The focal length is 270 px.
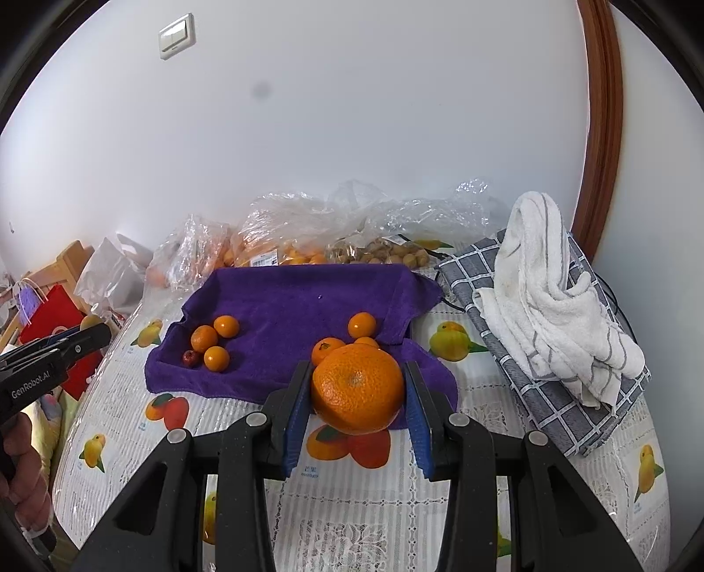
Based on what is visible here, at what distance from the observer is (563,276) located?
231mm

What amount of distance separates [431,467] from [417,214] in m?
0.345

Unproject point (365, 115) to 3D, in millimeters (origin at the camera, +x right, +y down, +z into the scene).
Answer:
(13, -301, 371)

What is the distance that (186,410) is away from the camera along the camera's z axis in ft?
0.890

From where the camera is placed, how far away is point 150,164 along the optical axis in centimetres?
42.5

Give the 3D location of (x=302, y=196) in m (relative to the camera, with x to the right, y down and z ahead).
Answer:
(-0.094, -0.174, 0.430)

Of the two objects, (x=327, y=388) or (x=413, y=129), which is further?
(x=413, y=129)

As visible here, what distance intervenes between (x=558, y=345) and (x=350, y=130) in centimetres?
43.1

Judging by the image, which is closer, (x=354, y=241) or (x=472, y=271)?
(x=472, y=271)

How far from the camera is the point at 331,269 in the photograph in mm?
400

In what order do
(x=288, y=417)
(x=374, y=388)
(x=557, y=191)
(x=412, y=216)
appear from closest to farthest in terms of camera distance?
(x=288, y=417)
(x=374, y=388)
(x=412, y=216)
(x=557, y=191)

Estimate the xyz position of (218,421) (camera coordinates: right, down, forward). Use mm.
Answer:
(-162, 142, 262)

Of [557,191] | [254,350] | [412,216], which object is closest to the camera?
[254,350]

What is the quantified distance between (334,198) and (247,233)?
0.553 ft

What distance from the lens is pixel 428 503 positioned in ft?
0.608

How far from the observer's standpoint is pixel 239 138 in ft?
1.319

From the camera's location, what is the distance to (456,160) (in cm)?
40.6

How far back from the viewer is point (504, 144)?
371mm

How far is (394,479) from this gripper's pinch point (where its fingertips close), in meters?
0.155

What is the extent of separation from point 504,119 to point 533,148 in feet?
0.257

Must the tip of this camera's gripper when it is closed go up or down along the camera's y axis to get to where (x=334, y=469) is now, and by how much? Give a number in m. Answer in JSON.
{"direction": "down", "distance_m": 0.125}

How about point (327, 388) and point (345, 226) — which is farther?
point (345, 226)

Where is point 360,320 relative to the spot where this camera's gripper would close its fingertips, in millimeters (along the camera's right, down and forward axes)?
(2, -12, 192)

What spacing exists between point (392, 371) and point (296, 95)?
1.505ft

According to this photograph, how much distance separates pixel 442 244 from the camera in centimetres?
47.1

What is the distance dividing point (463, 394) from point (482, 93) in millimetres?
457

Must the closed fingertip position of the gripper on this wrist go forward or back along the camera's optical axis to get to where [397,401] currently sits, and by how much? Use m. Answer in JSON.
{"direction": "back", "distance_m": 0.027}
